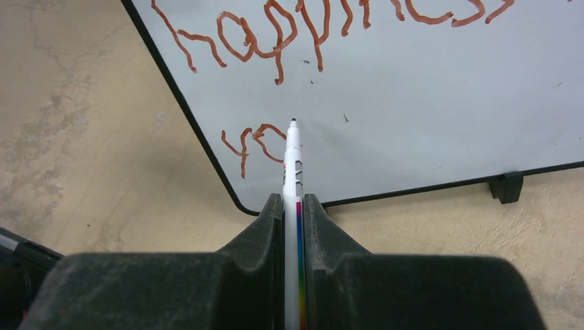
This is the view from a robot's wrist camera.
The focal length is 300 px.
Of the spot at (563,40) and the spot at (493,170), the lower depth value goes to the spot at (563,40).
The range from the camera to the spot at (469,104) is 19.6 centimeters.
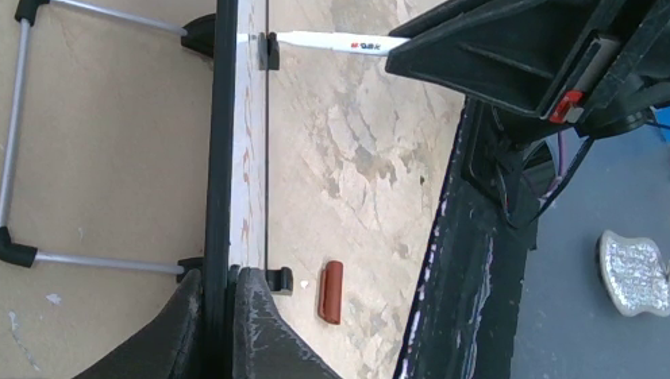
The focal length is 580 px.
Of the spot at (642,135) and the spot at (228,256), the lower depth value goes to the spot at (228,256).
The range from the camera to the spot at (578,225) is 66.8 centimeters.
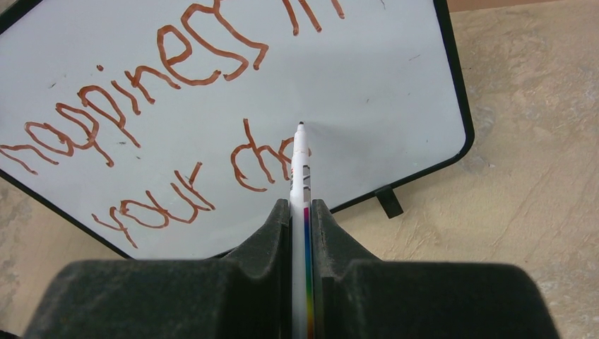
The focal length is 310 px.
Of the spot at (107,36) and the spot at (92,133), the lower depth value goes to the spot at (107,36).
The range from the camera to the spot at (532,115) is 23.9 centimeters.
